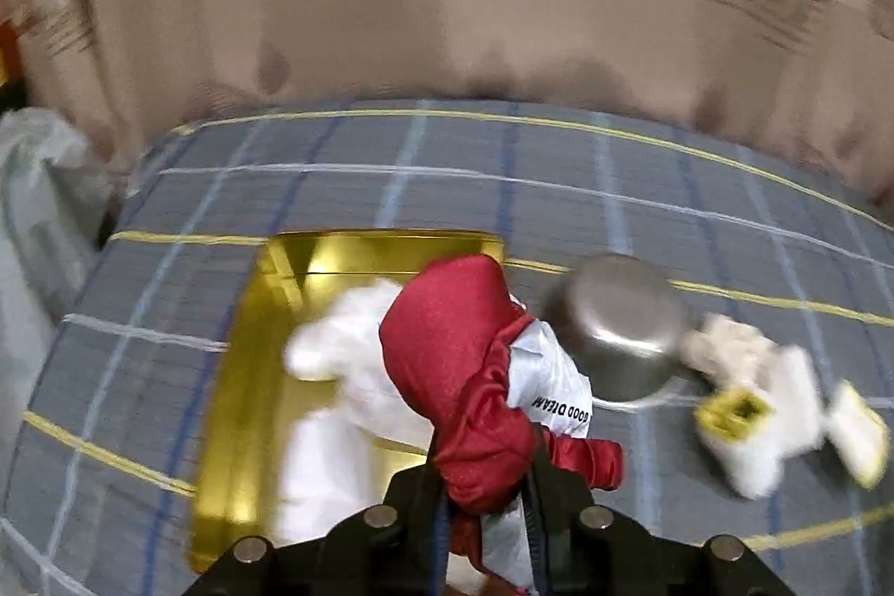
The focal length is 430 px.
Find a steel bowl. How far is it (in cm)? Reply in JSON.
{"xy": [616, 313], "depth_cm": 27.6}
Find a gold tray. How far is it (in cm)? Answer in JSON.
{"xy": [301, 273], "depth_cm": 31.4}
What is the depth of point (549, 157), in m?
0.434
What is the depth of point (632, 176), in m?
0.431
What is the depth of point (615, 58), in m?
0.417
